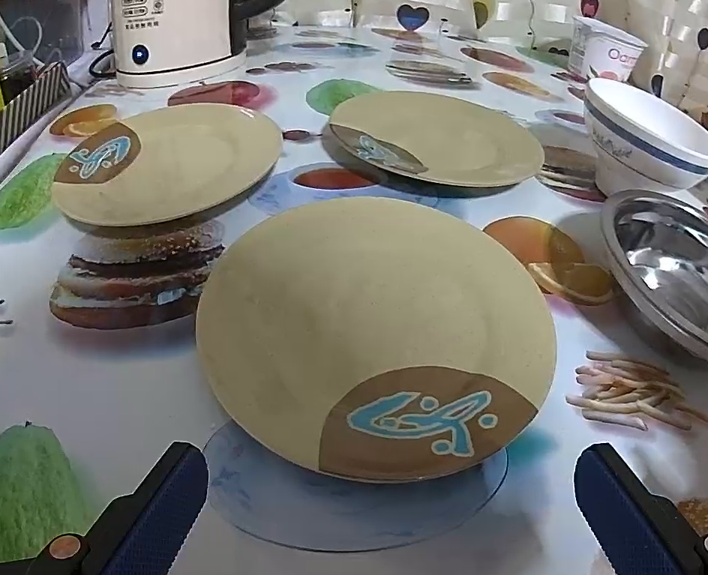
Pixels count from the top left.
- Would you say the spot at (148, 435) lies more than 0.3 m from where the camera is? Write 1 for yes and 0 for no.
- 0
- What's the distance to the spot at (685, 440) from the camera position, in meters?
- Around 0.160 m.
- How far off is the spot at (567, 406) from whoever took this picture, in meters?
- Estimated at 0.174 m.
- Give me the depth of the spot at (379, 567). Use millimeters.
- Looks like 127 mm.
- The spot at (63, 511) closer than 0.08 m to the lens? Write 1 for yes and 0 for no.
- 0
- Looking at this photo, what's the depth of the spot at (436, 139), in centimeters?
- The camera is 31.7 cm from the spot at (436, 139).
